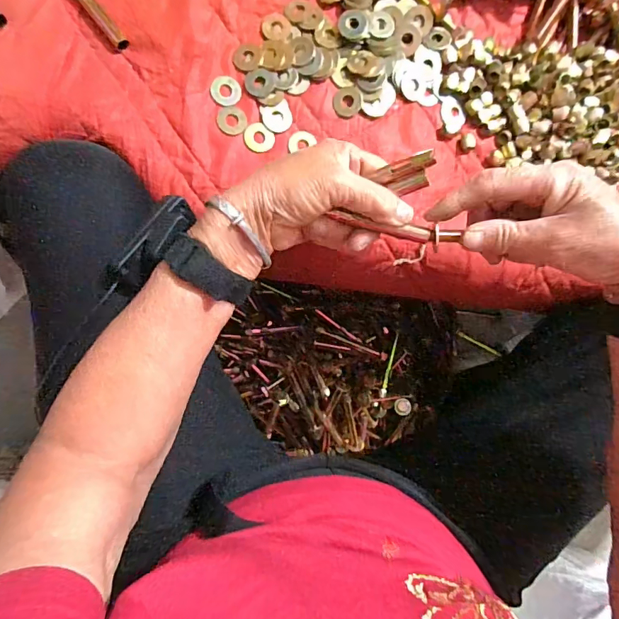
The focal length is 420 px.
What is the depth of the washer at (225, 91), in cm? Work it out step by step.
Opposite edges: (209, 91), (242, 91)
Real size ≈ 2.7 cm
Apparent size = 242 − 209 = 33 px
Depth = focal length × real size ÷ apparent size = 420 × 2.7 ÷ 33 = 34.4 cm
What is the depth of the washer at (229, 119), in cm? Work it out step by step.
Opposite edges: (216, 121), (247, 121)
Real size ≈ 2.6 cm
Apparent size = 247 − 216 = 31 px
Depth = focal length × real size ÷ apparent size = 420 × 2.6 ÷ 31 = 35.2 cm
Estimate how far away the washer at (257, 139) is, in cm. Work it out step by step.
Opposite edges: (243, 137), (275, 137)
Real size ≈ 2.7 cm
Apparent size = 275 − 243 = 32 px
Depth = focal length × real size ÷ apparent size = 420 × 2.7 ÷ 32 = 35.4 cm
